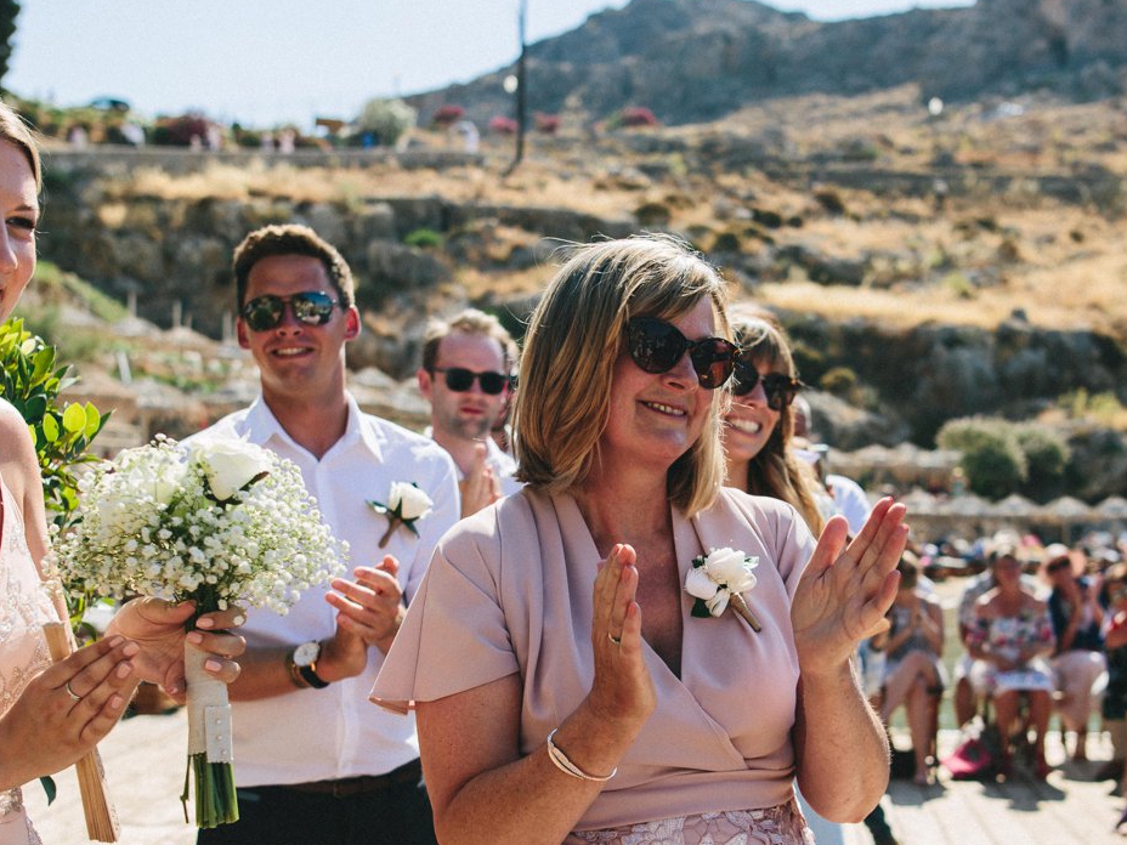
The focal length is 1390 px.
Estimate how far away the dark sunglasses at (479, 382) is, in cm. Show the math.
Opposite edges: (442, 378), (515, 384)
Real size ≈ 21.8 cm
Size in pixels = √((515 − 442)² + (384 − 378)²) = 73 px
Depth = focal length × real size ÷ size in pixels = 1390 × 21.8 ÷ 73 = 415.1 cm
